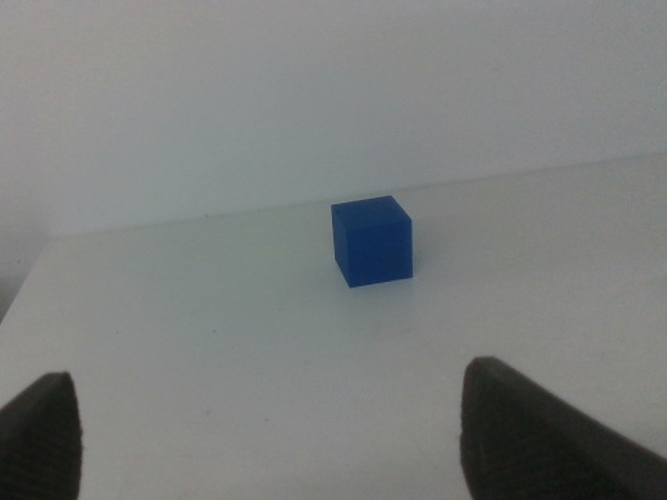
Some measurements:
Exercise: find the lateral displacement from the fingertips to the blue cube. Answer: 3.3in to the right.
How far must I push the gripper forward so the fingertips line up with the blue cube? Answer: ~13.7in.
